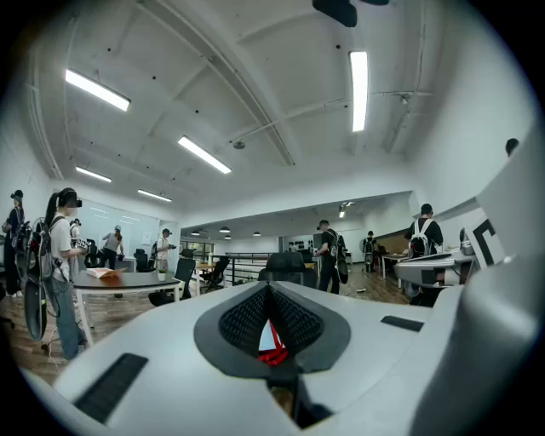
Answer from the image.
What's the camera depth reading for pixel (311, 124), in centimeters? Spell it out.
two hundred twenty-three centimetres

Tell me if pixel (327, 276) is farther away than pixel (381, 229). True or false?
false

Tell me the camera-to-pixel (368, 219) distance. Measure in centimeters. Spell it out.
four hundred eighty centimetres

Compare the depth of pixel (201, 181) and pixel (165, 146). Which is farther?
pixel (201, 181)

